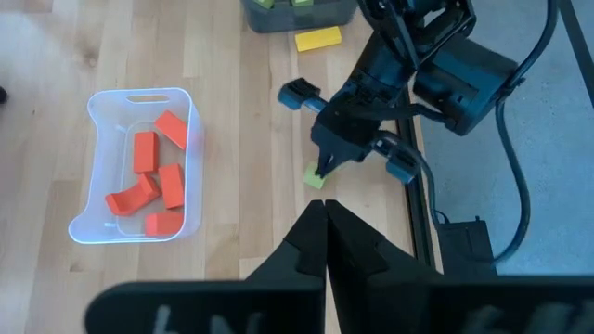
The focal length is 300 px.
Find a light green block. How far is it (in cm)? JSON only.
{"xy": [312, 180], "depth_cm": 44.3}
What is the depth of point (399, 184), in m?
0.441
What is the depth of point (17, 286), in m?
0.409
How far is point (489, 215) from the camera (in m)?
1.238
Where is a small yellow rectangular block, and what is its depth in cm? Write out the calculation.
Position in the image: (318, 38)
Edges: (296, 43), (340, 34)
Size in pixels = sqrt((340 - 296)^2 + (43 - 34)^2) = 45 px
True size ≈ 7.4 cm
Distance = focal length * true size / size in pixels = 300 * 7.4 / 45 = 49.3 cm
